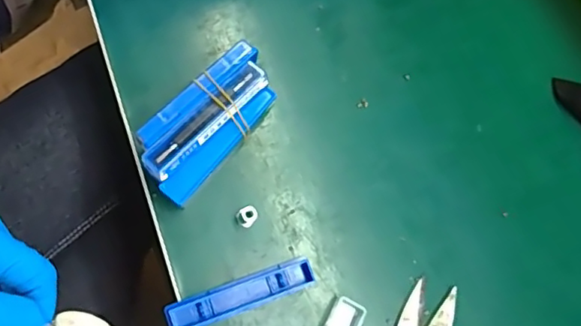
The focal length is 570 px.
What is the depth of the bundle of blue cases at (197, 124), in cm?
35.6
